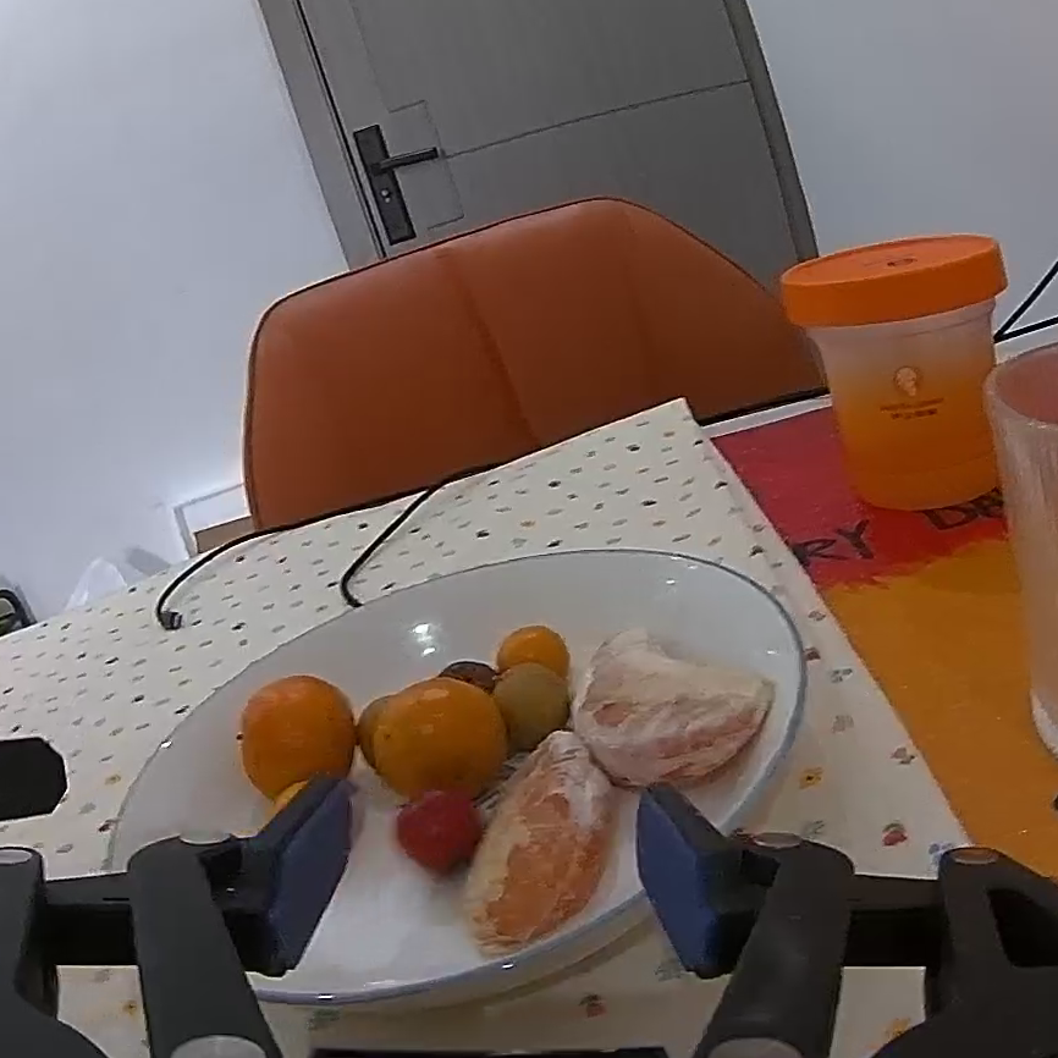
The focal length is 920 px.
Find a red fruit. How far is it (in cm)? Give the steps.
Pixel: (439, 828)
Edge pixels: (403, 849), (478, 812)
Apparent size = √((478 - 403)² + (849 - 812)²) = 84 px
Actual size ≈ 2.4 cm
Distance from the camera = focal length × actual size / apparent size = 920 × 2.4 / 84 = 26.3 cm
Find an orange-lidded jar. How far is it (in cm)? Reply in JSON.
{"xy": [901, 315], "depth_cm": 33.2}
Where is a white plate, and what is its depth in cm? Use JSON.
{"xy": [391, 933], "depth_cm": 23.4}
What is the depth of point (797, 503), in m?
0.425
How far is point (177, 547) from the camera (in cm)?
193.7
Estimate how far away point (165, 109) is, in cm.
158.2
